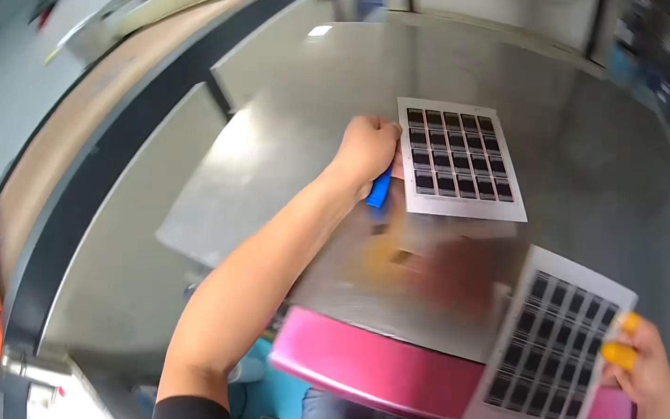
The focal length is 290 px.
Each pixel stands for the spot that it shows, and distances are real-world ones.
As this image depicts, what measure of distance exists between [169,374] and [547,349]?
1.192 ft

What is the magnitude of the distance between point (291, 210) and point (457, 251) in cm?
18.5

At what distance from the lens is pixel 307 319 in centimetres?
28.0

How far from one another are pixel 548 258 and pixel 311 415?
52.3 cm

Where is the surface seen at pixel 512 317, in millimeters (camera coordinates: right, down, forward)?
(170, 99, 220)

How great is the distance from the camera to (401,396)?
234 mm

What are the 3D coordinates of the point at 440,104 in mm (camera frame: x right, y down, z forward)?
(149, -149, 367)

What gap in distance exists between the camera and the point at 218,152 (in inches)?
17.65

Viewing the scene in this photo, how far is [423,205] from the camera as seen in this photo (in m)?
0.291

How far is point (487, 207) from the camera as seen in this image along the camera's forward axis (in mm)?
292

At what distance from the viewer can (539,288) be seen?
0.217 meters

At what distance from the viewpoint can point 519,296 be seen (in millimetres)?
222

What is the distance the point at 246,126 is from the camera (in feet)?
1.655

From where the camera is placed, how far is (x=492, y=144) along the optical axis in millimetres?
338

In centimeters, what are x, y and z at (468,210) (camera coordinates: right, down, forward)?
(14.7, -0.1, 29.1)

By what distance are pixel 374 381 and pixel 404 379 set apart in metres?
0.030
